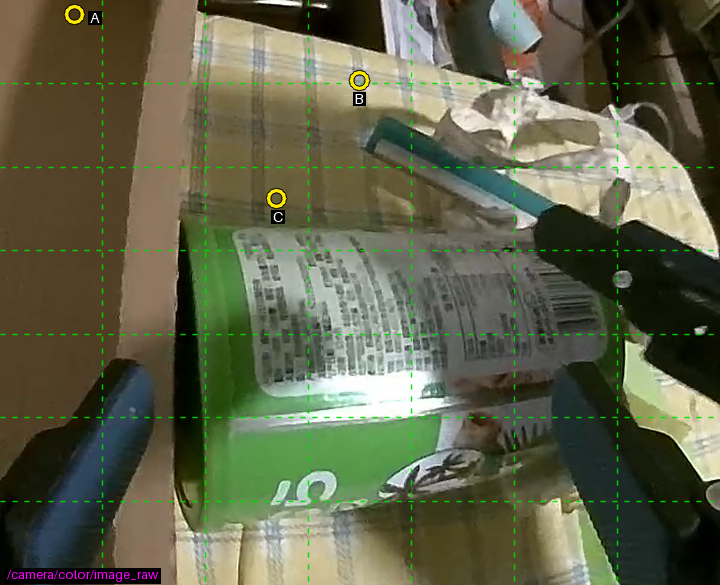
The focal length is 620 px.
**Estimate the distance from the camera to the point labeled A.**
That's 278 mm.

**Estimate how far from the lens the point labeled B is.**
About 340 mm from the camera.

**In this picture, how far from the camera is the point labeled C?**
Around 291 mm.

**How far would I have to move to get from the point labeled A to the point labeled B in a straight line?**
Close to 164 mm.

